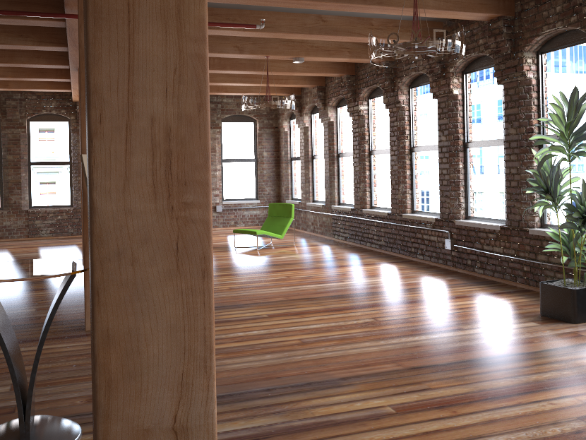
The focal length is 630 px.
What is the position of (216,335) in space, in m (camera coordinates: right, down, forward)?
(-0.66, 0.99, 5.50)

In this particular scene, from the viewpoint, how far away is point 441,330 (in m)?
5.48

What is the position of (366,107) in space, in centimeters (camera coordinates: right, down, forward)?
(133, -202, 1115)

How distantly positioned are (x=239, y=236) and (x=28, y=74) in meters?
5.42

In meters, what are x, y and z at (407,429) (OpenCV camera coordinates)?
(0.62, 1.12, 3.45)

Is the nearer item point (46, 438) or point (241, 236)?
point (46, 438)

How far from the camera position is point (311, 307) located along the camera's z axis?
21.3 feet

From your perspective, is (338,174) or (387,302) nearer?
(387,302)

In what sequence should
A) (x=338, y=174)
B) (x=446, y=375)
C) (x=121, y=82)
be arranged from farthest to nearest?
(x=338, y=174) > (x=446, y=375) > (x=121, y=82)

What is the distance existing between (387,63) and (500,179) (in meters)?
3.02

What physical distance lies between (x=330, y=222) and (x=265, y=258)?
2.89 metres

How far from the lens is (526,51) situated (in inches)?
273

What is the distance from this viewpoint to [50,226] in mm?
14221

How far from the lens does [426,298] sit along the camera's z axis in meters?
6.81

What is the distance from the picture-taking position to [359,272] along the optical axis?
8626 mm

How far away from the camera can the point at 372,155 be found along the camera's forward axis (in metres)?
11.2

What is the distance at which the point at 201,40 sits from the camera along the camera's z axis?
153cm

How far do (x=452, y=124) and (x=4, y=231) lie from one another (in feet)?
33.7

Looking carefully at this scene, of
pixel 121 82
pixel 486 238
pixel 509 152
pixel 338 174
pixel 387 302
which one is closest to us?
pixel 121 82

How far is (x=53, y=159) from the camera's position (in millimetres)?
14308

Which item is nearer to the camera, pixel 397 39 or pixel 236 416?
pixel 236 416

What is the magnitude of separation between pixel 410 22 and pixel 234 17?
3259 millimetres

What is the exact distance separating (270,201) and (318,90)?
13.5ft
